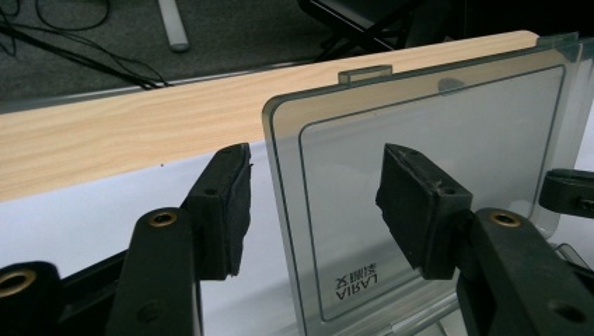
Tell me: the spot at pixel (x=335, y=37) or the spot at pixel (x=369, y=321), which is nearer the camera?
the spot at pixel (x=369, y=321)
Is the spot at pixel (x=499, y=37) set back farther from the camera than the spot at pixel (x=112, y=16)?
no
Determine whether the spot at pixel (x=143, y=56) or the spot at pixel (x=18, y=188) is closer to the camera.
the spot at pixel (x=18, y=188)
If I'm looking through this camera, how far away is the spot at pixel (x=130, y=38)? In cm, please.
118.2 centimetres
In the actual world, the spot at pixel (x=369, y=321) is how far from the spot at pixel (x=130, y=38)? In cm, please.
136.0 centimetres
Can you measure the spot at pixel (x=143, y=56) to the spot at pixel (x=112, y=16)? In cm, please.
26.4 centimetres
